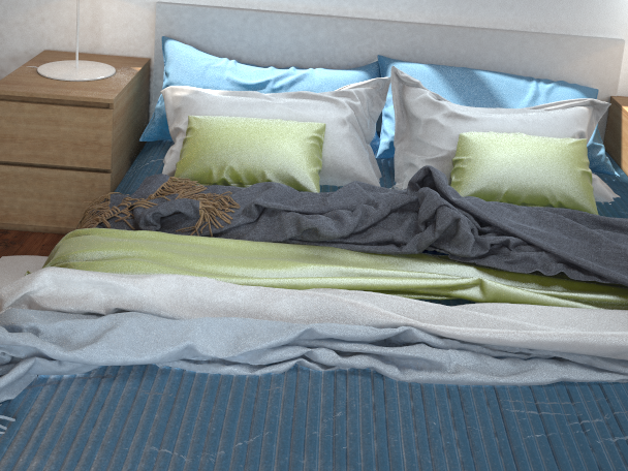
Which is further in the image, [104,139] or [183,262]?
[104,139]

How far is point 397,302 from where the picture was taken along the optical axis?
221cm

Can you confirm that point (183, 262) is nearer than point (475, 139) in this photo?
Yes

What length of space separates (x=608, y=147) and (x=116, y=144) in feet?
6.30

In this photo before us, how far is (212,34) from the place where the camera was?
3.52 meters

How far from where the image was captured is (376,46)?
3519mm

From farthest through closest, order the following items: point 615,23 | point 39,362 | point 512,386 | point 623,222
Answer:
point 615,23 > point 623,222 > point 512,386 > point 39,362

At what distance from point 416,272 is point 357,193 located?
1.21 ft

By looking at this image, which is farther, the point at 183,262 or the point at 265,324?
the point at 183,262

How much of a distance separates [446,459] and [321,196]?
928 mm

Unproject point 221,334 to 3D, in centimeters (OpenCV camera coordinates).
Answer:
(-20, 21, 205)

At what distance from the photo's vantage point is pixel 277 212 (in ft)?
8.27

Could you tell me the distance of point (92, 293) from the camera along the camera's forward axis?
83.2 inches

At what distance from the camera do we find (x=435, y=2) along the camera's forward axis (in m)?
3.48

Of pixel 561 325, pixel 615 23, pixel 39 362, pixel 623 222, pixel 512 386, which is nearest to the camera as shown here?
pixel 39 362

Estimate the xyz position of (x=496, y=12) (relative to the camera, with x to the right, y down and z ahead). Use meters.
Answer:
(0.73, -0.87, 3.48)

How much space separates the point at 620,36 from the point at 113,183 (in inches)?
80.6

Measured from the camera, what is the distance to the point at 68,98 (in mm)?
3033

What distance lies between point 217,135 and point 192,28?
0.80m

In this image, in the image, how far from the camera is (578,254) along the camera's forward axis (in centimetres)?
237

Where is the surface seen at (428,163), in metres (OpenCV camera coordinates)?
(0.38, -0.24, 3.02)

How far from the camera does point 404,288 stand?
2.28m

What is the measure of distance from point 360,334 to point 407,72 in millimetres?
1610
